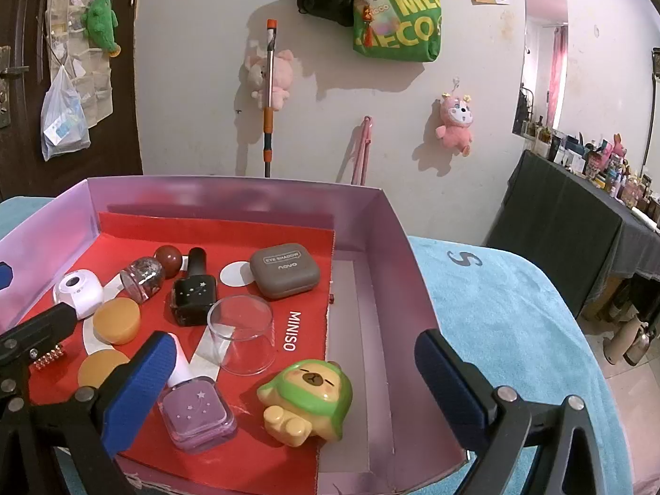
The grey eye shadow case has a width of 4.8 cm.
The Euclidean distance from the grey eye shadow case at (285,271) to the purple polish bottle at (196,417) measures 12.2 cm.
As for the green-hooded capybara toy and the grey eye shadow case, the farther away is the grey eye shadow case.
